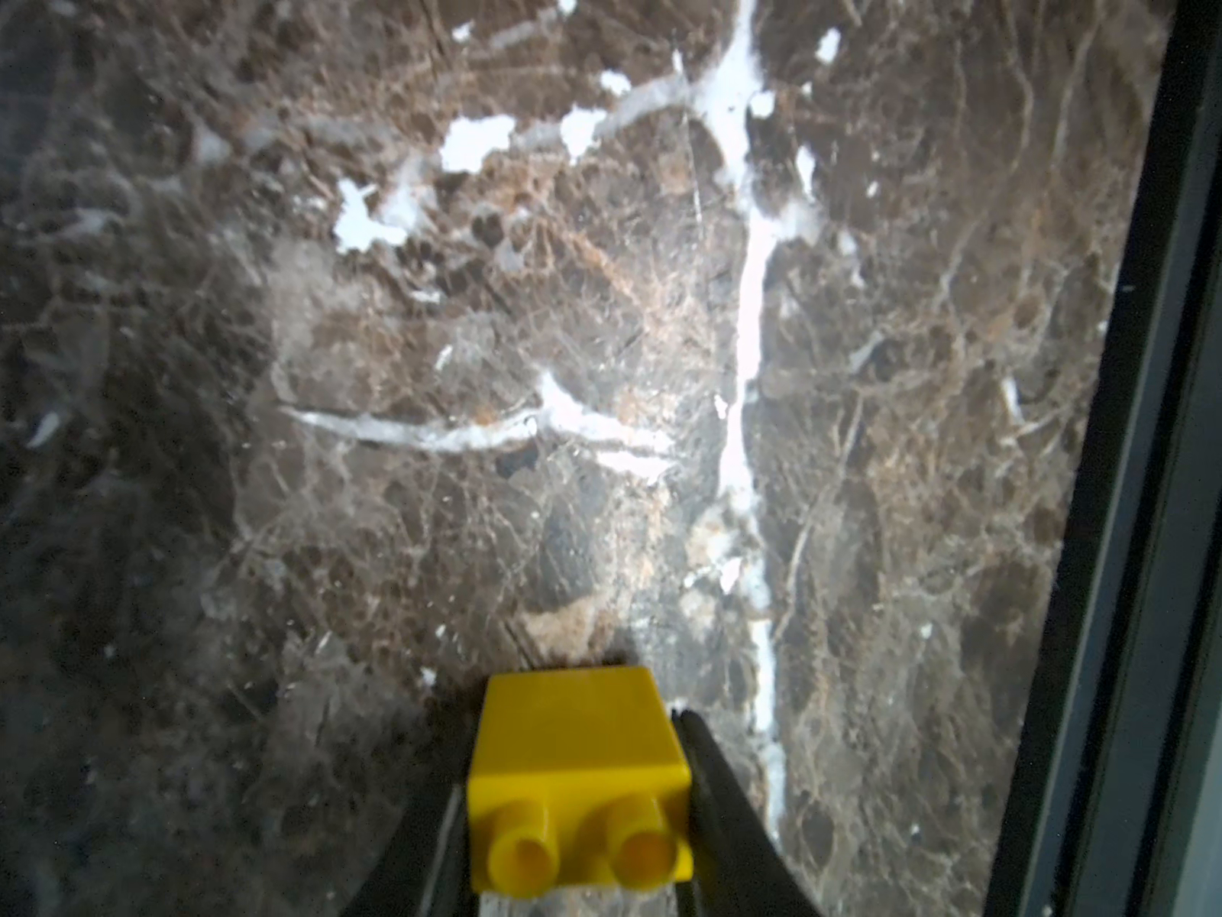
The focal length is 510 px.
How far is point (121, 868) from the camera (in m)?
0.088
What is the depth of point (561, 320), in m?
0.099
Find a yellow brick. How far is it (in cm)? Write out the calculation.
Position in the image: (577, 772)
Edge pixels: (467, 788), (690, 774)
Size in pixels = sqrt((690 - 467)**2 + (788 - 774)**2) = 223 px
Physical size ~ 3.2 cm
Distance from the camera = focal length * physical size / size in pixels = 510 * 3.2 / 223 = 7.3 cm
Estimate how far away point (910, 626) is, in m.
0.122
